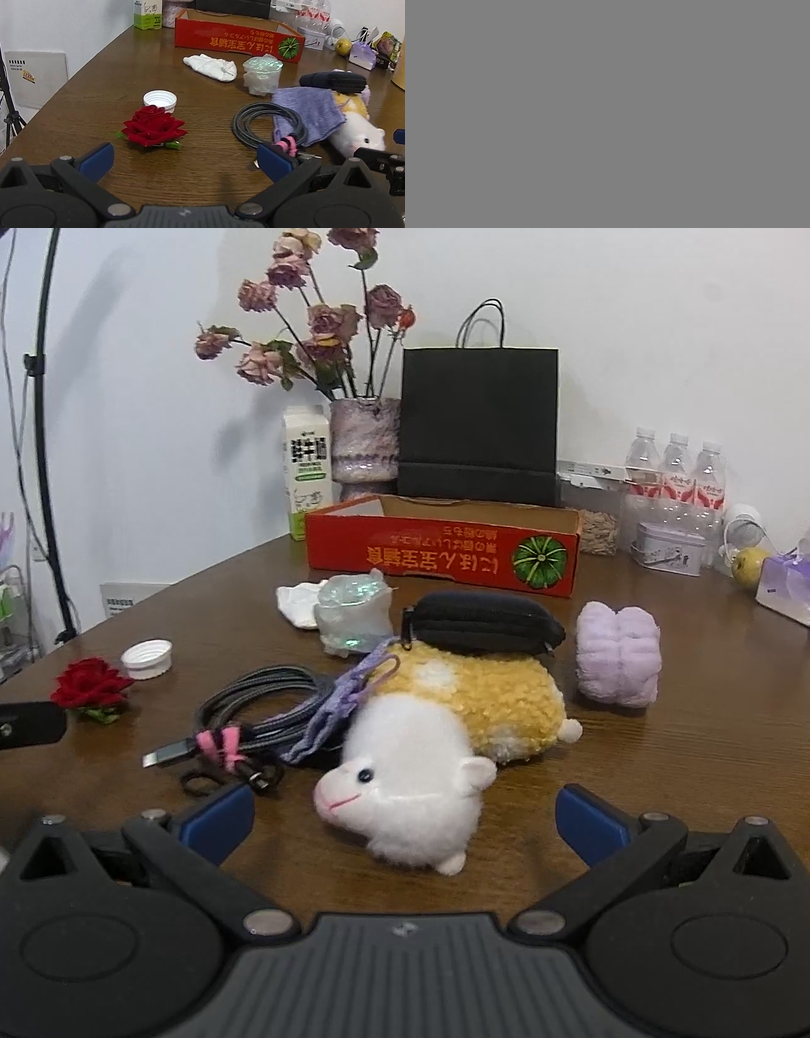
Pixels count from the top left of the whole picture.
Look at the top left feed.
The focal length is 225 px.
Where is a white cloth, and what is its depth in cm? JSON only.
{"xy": [211, 67], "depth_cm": 40.0}
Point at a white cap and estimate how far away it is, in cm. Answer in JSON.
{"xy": [159, 99], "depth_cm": 27.8}
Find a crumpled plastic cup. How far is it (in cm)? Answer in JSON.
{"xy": [261, 76], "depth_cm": 31.7}
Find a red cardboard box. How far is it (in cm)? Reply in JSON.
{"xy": [238, 36], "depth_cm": 51.1}
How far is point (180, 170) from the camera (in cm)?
19.9
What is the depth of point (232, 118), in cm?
28.2
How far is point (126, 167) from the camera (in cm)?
19.6
